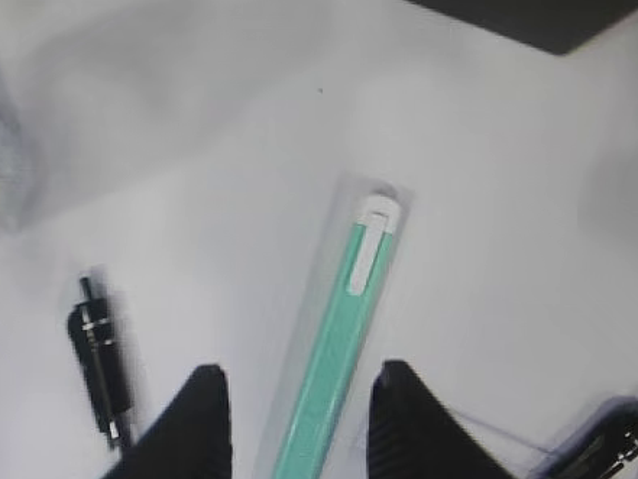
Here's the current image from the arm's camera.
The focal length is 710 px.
Please report the distance between the lens and the knife at (336, 362).
1) 11.2 centimeters
2) 25.7 centimeters
3) 7.4 centimeters
4) 17.0 centimeters
2
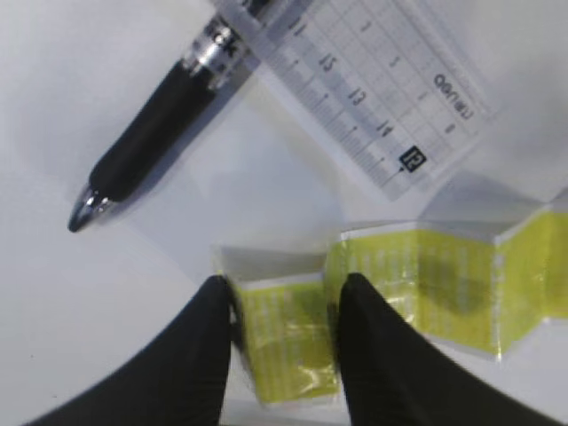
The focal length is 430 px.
Please report the distance between the lens and the point at (274, 268).
1) 19.2 centimeters
2) 12.6 centimeters
2
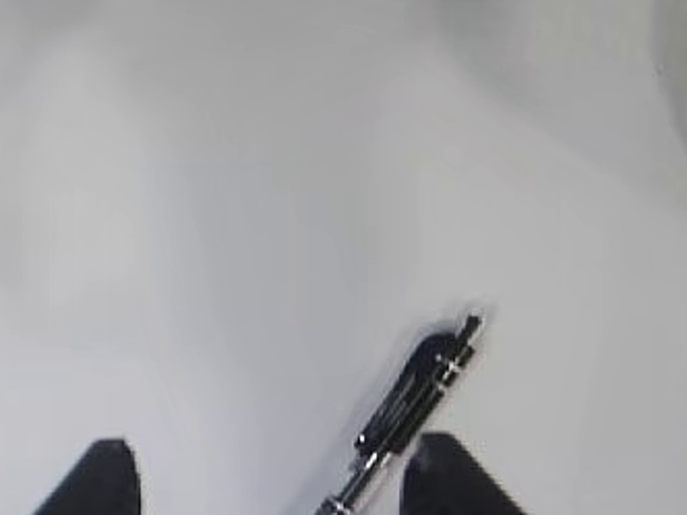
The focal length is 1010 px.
Please report the distance between the lens and the point at (379, 133).
1) 10.8 centimeters
2) 19.2 centimeters
3) 34.0 centimeters
3
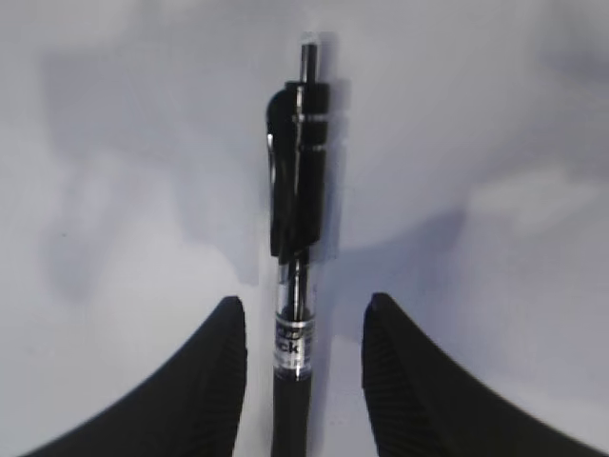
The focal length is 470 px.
Please report the distance between the lens and the point at (108, 29).
1) 12.5 centimeters
2) 6.4 centimeters
1
